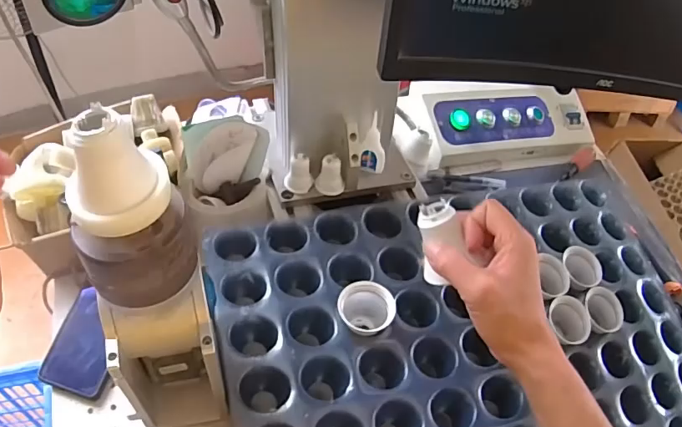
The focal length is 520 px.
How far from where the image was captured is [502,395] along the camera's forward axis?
0.456 m

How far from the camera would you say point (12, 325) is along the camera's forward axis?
1.429 metres

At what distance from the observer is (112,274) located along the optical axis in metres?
0.295

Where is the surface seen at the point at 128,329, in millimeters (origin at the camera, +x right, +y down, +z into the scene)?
(-150, 82, 337)

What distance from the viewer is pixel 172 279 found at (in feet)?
1.016

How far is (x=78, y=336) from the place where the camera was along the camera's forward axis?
466 millimetres

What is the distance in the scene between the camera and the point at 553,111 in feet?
2.596

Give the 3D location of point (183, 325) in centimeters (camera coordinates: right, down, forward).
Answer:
(-11.2, 7.9, 34.8)

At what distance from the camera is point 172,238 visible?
298mm

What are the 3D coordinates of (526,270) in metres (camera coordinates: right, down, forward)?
(0.140, 0.036, 0.363)

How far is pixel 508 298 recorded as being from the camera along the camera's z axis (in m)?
0.350

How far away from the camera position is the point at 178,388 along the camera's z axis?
1.444 ft
